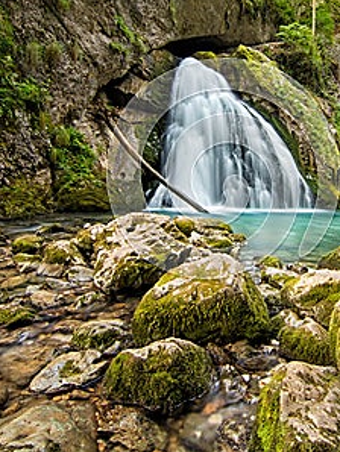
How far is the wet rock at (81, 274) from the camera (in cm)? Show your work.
Edges: (67, 274), (92, 274)
Actual span ≈ 25.8 cm
Span in pixels = 92 - 67 = 25 px
Focal length ≈ 400 px
Depth = focal length × actual span / span in pixels = 400 × 25.8 / 25 = 412.8 cm
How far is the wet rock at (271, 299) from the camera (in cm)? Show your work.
Edges: (261, 283), (275, 314)
Actual span ≈ 30.1 cm
Span in pixels = √((275 - 261)² + (314 - 283)²) = 34 px
Depth = focal length × actual span / span in pixels = 400 × 30.1 / 34 = 354.1 cm
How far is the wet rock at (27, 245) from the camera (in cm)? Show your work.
Edges: (11, 243), (42, 245)
Actual span ≈ 37.4 cm
Span in pixels = √((42 - 11)² + (245 - 243)²) = 31 px
Depth = focal length × actual span / span in pixels = 400 × 37.4 / 31 = 482.6 cm
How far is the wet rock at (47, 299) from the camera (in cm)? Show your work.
Edges: (25, 292), (64, 303)
Actual span ≈ 34.8 cm
Span in pixels = √((64 - 25)² + (303 - 292)²) = 41 px
Depth = focal length × actual span / span in pixels = 400 × 34.8 / 41 = 339.5 cm
